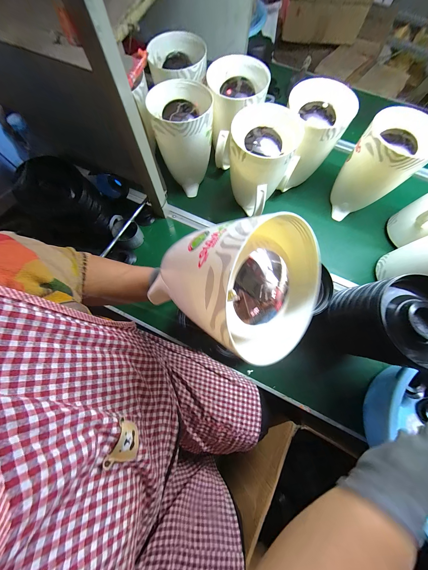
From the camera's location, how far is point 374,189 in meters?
0.528

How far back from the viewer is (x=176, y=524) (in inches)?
14.45

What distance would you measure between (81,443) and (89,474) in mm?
44

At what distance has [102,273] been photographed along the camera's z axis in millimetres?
365

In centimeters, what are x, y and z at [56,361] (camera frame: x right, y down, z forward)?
(-15.7, 7.6, 19.2)

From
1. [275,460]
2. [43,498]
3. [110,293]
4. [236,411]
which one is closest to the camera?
[43,498]

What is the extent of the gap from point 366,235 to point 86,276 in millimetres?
798

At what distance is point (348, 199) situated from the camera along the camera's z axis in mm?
585

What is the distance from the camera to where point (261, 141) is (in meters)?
0.467

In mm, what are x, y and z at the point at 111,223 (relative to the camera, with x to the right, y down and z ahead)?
(-299, -180, 564)

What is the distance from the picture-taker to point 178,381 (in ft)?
1.356

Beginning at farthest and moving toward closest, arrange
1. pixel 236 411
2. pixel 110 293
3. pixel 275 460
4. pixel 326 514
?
pixel 275 460 → pixel 236 411 → pixel 110 293 → pixel 326 514

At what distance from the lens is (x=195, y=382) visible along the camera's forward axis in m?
0.423

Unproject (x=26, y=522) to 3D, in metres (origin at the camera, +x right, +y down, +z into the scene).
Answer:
(-0.116, 0.147, 0.119)

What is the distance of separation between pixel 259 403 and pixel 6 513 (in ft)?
1.350

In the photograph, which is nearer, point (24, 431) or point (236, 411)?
point (24, 431)

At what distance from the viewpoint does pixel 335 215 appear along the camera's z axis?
639 mm

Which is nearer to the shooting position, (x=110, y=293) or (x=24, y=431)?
(x=24, y=431)

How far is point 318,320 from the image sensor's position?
502 mm

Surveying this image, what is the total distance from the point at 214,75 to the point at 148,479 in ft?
2.772

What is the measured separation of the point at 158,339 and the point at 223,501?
0.397 m

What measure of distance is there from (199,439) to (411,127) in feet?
2.834

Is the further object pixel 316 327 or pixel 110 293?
pixel 316 327
